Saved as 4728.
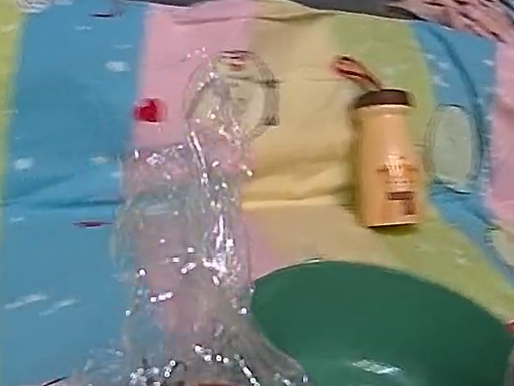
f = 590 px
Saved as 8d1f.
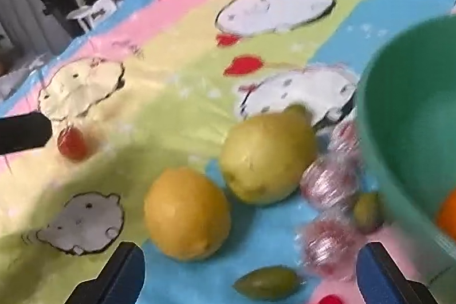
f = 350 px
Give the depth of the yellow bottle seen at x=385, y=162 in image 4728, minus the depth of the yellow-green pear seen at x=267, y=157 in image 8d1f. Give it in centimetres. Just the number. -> 36.3
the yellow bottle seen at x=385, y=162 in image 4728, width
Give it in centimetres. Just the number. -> 7.2
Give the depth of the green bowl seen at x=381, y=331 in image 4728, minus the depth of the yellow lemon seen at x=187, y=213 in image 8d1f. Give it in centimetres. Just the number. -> 19.7
